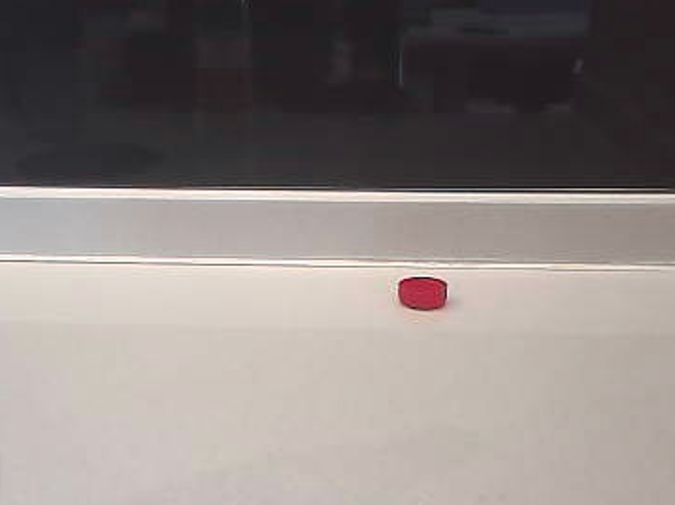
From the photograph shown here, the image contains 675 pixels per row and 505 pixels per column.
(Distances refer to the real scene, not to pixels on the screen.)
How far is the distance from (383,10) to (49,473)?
42.0 centimetres

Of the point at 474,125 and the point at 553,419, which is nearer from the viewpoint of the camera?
the point at 553,419

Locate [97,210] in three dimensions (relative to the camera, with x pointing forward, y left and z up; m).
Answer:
(0.653, 0.185, 0.033)

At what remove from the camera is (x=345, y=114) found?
666 millimetres

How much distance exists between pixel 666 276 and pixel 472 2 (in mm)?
247

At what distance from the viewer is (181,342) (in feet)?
1.692

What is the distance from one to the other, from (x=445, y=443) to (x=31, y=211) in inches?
15.64

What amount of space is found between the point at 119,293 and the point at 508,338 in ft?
0.884

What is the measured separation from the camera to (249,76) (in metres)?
0.656

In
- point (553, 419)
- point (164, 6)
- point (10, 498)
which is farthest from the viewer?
point (164, 6)

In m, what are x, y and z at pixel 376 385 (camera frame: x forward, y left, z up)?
(0.462, -0.021, -0.072)

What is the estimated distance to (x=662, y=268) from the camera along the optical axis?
2.190ft

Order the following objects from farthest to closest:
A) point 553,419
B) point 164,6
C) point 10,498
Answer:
point 164,6
point 553,419
point 10,498

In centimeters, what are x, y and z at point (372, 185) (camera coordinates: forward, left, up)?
(68.3, -2.7, 5.3)

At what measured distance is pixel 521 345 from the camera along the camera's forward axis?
0.520 meters

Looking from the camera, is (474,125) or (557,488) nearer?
(557,488)

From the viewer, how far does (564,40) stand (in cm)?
65.5

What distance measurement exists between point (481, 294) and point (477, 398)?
0.542 ft

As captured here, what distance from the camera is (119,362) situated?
1.597ft

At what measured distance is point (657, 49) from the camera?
2.163ft

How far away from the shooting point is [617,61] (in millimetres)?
661

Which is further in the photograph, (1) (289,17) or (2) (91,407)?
(1) (289,17)

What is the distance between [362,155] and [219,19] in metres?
0.149
